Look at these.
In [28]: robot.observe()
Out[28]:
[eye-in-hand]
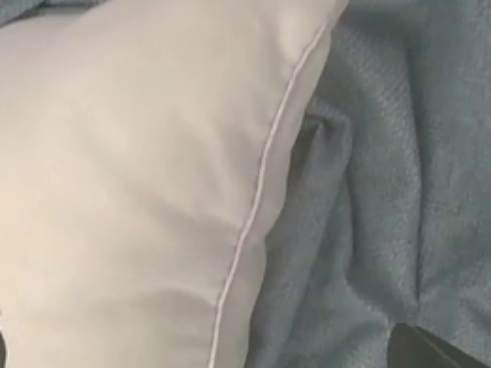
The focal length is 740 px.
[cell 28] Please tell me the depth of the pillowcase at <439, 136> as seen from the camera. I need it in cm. About 30.8 centimetres.
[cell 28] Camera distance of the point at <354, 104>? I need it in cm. Roughly 30.5 centimetres.
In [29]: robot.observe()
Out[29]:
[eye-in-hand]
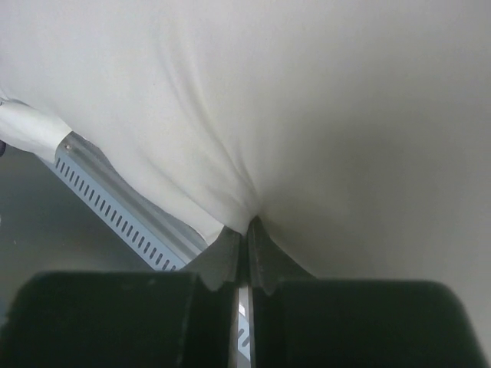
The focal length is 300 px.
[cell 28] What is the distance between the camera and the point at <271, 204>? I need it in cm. About 23.7 centimetres.
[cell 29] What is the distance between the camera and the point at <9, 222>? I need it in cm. 48.2 centimetres from the camera.
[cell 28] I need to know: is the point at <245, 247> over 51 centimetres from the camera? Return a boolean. false
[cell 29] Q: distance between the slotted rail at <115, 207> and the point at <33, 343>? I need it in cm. That's roughly 38.7 centimetres.
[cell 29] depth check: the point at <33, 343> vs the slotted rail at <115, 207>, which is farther The slotted rail at <115, 207>.
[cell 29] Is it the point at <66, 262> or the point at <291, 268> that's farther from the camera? The farther one is the point at <66, 262>.
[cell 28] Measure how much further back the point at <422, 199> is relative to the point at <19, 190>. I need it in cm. Around 8.8 centimetres, I think.
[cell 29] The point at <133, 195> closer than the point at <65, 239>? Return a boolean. true
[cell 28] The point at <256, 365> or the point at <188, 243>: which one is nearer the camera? Closer: the point at <188, 243>
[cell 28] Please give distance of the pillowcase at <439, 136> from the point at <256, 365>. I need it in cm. Roughly 12.0 centimetres in a straight line.
